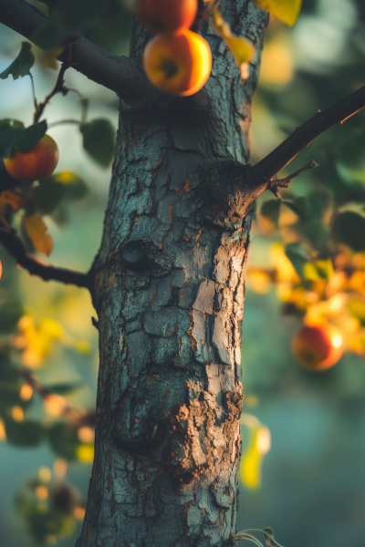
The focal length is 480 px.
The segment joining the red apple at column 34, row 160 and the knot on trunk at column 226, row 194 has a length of 246 millimetres.
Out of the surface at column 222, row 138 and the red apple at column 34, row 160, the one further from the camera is the red apple at column 34, row 160.
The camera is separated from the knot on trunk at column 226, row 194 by 448 millimetres.
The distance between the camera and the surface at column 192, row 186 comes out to 460 millimetres.
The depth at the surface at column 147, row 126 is 478 millimetres.
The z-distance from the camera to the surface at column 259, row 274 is 838 millimetres.
